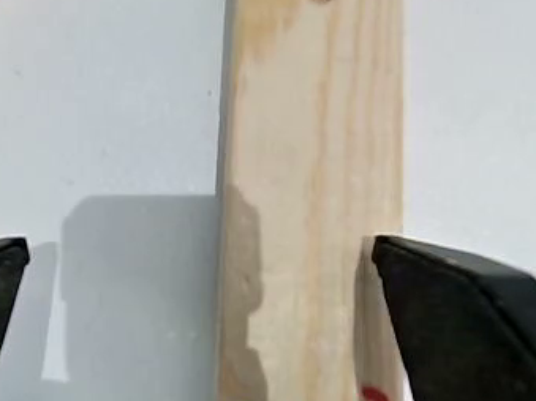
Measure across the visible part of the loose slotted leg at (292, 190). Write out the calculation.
Actual size ≈ 3.9 cm
Edge pixels: (220, 190), (402, 191)
Apparent size = √((402 − 220)² + (191 − 190)²) = 182 px
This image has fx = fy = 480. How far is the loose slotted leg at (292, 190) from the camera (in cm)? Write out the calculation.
Depth = focal length × actual size / apparent size = 480 × 3.9 / 182 = 10.3 cm
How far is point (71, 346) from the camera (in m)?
0.12
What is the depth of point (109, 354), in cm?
11.6
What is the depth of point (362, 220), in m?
0.10
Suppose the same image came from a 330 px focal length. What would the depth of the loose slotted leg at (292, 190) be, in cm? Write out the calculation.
Depth = focal length × actual size / apparent size = 330 × 3.9 / 182 = 7.1 cm
